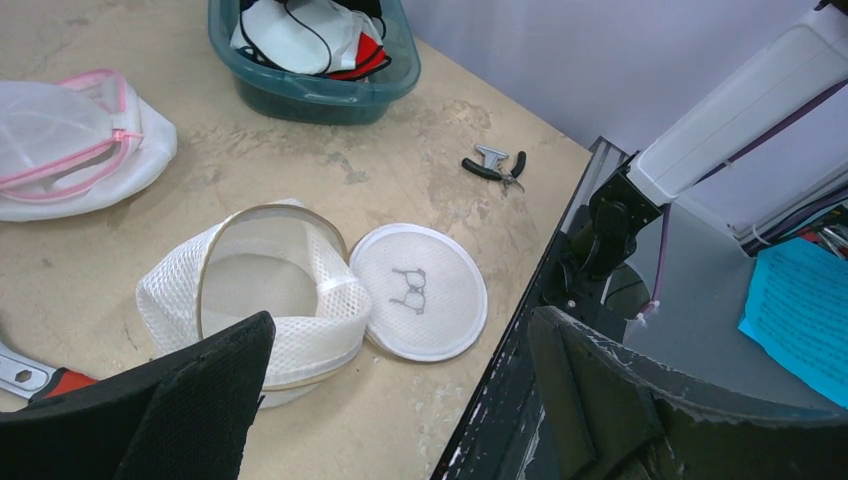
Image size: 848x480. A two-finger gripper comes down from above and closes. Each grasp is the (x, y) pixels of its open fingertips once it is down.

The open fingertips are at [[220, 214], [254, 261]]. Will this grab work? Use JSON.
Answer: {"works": true}

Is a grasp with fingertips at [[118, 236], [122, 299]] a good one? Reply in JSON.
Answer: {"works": false, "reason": "misses"}

